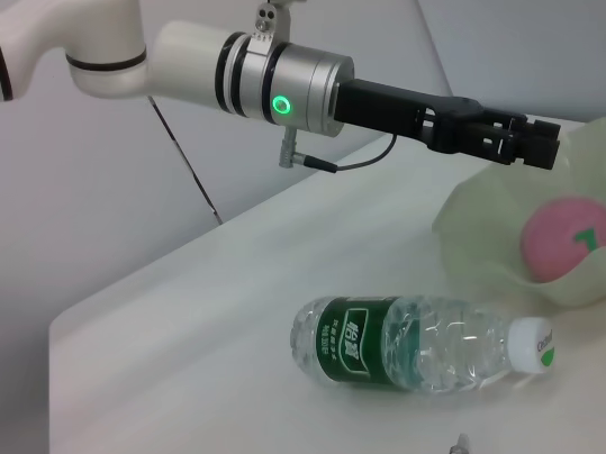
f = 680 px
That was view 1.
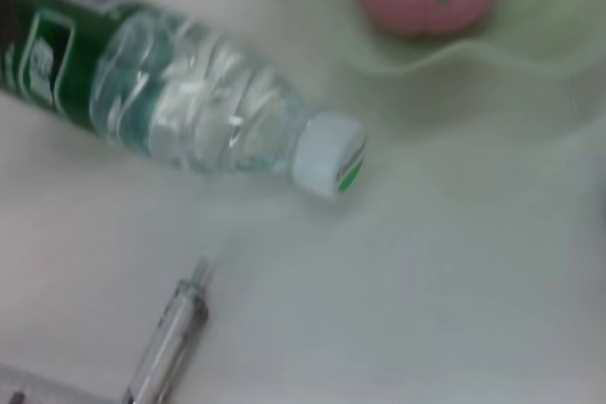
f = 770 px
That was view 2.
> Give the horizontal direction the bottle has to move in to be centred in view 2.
right
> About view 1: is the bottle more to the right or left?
right
